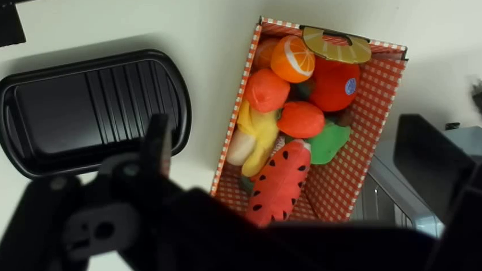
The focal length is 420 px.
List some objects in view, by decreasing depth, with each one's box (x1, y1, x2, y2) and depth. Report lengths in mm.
1. red checkered box: [210, 18, 407, 221], 557 mm
2. yellow toy banana: [237, 100, 279, 177], 529 mm
3. green toy pepper: [307, 112, 351, 164], 529 mm
4. toy orange: [253, 38, 280, 70], 517 mm
5. toy watermelon slice: [245, 139, 311, 226], 511 mm
6. toy orange: [277, 102, 325, 138], 503 mm
7. toy orange: [245, 68, 290, 113], 487 mm
8. toy orange: [270, 35, 315, 83], 469 mm

